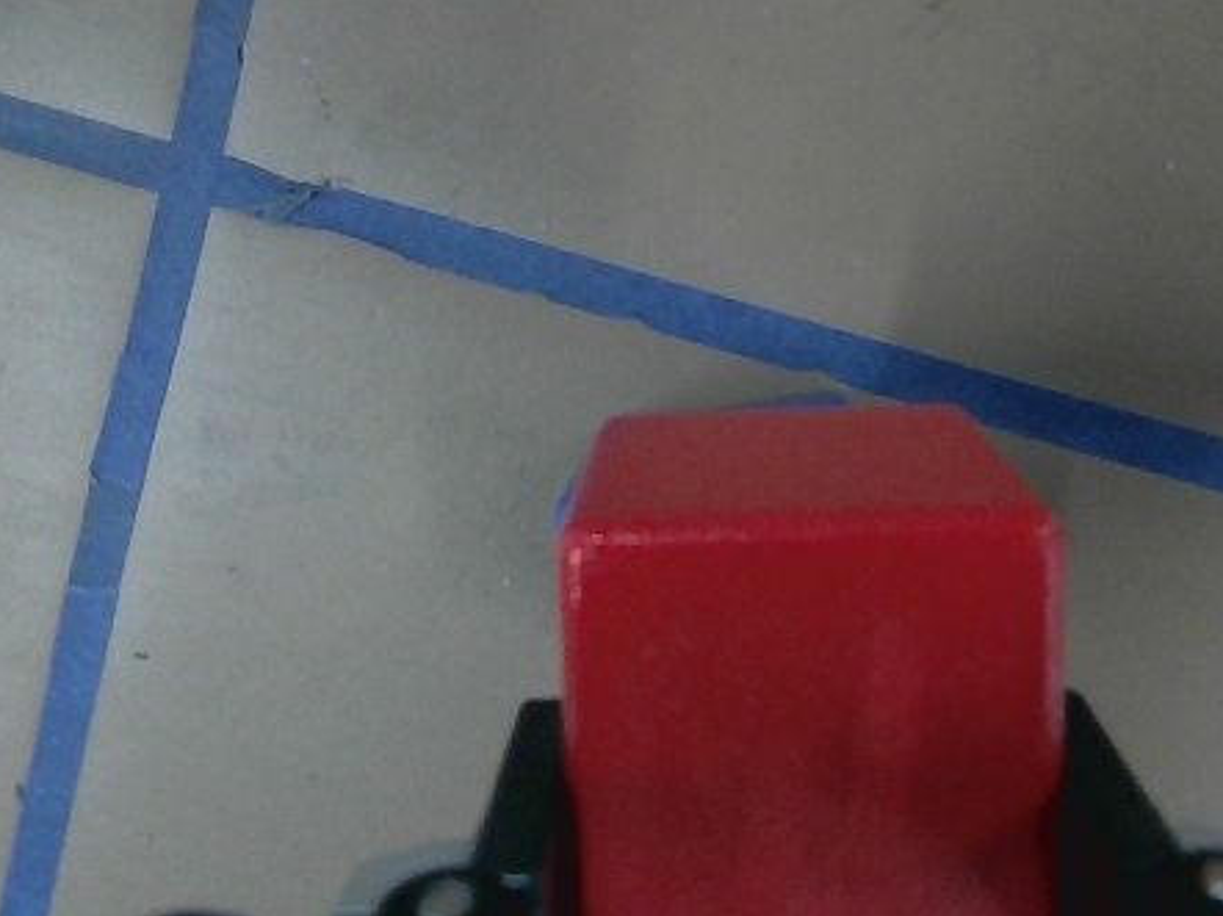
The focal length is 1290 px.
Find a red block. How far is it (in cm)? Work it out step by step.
Location: (817, 709)
Edge pixels: (565, 686), (1061, 686)
Span in pixels = 1061 - 565 = 496 px
True span ≈ 5.0 cm
Depth = focal length · true span / span in pixels = 1290 · 5.0 / 496 = 13.0 cm
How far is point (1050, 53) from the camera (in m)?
0.231
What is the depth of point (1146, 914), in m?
0.113
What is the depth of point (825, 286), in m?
0.238
